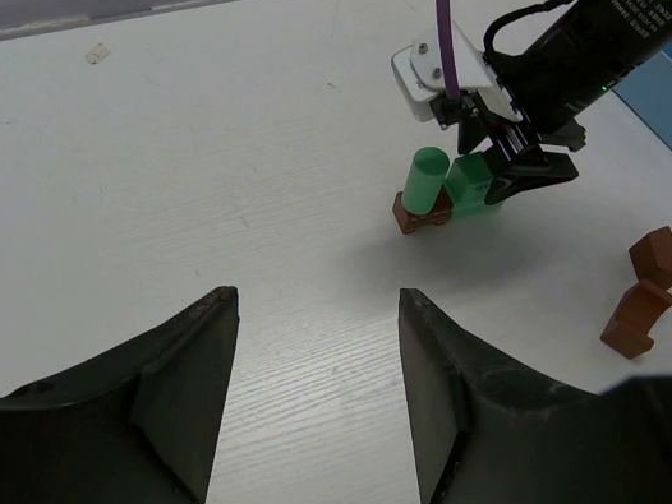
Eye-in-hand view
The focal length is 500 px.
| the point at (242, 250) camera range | 45.1 cm |
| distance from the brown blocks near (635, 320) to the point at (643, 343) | 2.9 cm |
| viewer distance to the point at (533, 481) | 5.4 cm |
